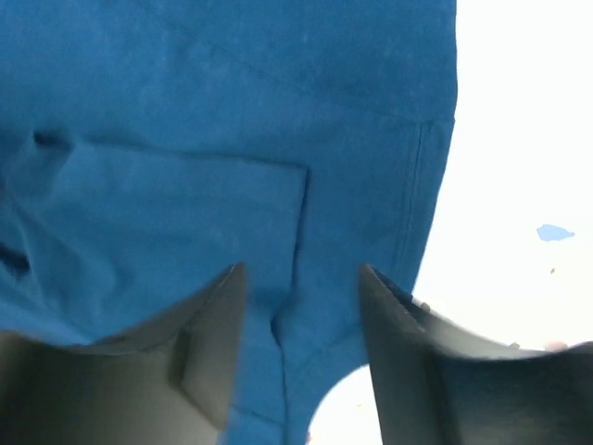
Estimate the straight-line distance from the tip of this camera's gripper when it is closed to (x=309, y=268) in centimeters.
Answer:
6.4

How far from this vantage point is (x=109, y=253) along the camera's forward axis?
230 mm

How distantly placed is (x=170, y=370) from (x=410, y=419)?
49mm

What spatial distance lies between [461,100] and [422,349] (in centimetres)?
13.8

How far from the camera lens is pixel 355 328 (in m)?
0.222

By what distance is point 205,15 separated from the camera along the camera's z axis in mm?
168

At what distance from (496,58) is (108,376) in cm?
18.2

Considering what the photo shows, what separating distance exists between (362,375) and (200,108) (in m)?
0.193

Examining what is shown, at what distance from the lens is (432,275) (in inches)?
8.10

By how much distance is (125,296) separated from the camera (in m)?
0.244

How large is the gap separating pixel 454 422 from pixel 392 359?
32 millimetres

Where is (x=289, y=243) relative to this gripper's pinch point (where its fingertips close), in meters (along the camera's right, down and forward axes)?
(-0.007, -0.009, 0.059)

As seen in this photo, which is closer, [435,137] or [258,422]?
[435,137]

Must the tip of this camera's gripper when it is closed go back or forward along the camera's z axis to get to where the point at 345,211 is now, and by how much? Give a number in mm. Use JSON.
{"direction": "forward", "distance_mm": 45}

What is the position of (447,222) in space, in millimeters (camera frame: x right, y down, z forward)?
(76, -3, 192)

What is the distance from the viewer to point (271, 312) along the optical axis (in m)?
0.230

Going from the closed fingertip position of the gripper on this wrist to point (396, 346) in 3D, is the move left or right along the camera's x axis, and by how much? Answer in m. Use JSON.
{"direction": "right", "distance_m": 0.023}

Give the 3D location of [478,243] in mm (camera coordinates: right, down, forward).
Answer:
(93, 8, 194)

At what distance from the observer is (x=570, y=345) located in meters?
0.210

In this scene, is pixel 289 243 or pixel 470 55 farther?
pixel 289 243

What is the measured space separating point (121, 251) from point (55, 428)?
20.7cm

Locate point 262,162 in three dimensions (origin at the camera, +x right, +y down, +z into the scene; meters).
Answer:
(-0.022, -0.034, 0.191)

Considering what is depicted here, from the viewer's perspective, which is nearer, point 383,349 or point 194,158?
point 383,349

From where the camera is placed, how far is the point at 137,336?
0.077 metres

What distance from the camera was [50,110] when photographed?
200mm

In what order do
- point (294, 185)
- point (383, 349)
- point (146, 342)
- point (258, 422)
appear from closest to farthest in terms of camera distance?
point (146, 342) → point (383, 349) → point (294, 185) → point (258, 422)

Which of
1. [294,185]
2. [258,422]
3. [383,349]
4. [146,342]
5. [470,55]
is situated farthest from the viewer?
[258,422]
